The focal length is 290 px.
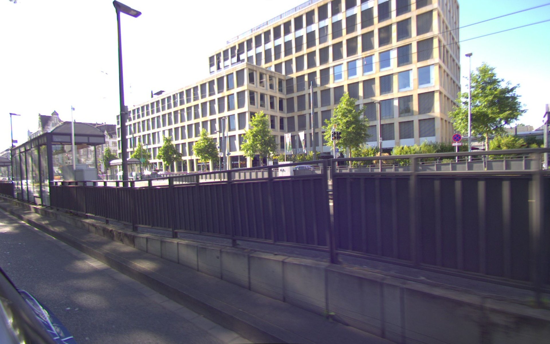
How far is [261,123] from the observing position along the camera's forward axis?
3932cm

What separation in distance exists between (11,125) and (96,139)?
9468 mm

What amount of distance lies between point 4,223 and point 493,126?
1142 inches

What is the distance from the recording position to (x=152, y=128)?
73.3m

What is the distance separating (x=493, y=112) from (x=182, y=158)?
55.9 m

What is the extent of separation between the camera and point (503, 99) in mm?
21748

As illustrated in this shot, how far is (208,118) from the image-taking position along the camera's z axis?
5720 centimetres

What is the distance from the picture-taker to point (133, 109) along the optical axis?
79440 mm

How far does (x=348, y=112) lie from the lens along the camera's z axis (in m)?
30.0

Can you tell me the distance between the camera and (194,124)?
61.0 meters

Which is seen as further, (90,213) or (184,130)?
(184,130)

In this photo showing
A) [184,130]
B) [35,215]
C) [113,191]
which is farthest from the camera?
[184,130]

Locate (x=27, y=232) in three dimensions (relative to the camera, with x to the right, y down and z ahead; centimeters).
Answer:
(-661, 162, 775)

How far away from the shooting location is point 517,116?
20596 mm

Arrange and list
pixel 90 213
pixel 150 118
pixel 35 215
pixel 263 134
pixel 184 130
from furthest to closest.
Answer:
pixel 150 118, pixel 184 130, pixel 263 134, pixel 35 215, pixel 90 213

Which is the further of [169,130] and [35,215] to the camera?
[169,130]

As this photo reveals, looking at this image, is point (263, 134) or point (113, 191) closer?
point (113, 191)

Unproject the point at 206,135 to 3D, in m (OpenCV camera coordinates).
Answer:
(-10.98, -5.81, 48.58)

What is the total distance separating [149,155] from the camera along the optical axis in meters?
65.6

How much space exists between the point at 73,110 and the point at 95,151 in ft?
10.7

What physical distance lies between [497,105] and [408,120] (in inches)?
845

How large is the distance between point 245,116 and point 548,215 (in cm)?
5048

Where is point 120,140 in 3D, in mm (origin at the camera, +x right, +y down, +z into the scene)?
(-3172, -634, 6036)
